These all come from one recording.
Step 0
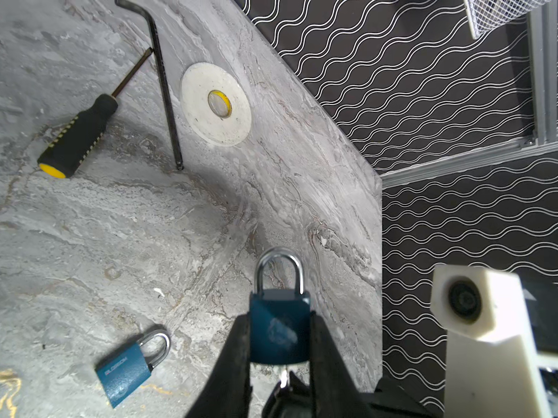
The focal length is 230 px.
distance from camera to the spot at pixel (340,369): 67 mm
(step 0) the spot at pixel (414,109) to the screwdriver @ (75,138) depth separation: 376 mm
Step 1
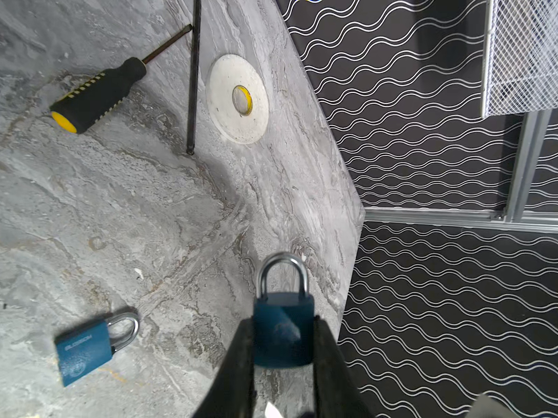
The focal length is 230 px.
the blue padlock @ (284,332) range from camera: 90 mm
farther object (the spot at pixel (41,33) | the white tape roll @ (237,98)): the white tape roll @ (237,98)
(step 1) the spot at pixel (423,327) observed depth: 623 mm
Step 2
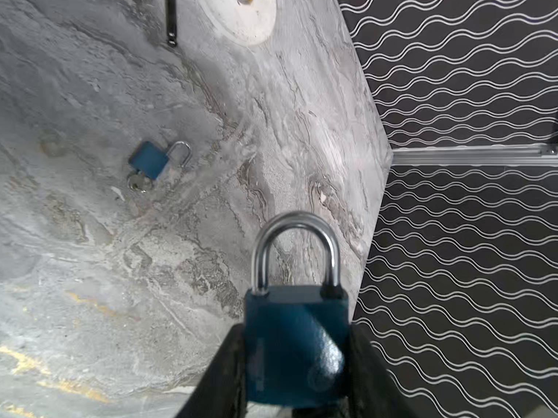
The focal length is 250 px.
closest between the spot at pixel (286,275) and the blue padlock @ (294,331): the blue padlock @ (294,331)
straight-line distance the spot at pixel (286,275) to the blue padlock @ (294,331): 329 mm
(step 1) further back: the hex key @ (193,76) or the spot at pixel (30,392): the hex key @ (193,76)
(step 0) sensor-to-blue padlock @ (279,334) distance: 83 mm
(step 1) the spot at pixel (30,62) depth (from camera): 185 mm
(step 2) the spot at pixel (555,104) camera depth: 462 mm
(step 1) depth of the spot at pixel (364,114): 577 mm
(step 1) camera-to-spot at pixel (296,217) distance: 490 mm
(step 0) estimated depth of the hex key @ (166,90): 295 mm
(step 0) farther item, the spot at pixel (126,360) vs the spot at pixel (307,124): the spot at pixel (307,124)
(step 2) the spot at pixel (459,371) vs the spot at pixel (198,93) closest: the spot at pixel (198,93)
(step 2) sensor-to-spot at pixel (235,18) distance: 273 mm
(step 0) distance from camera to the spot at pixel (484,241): 585 mm
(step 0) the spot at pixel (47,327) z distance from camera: 205 mm
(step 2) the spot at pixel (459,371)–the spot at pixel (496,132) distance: 533 mm
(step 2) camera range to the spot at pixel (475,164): 647 mm
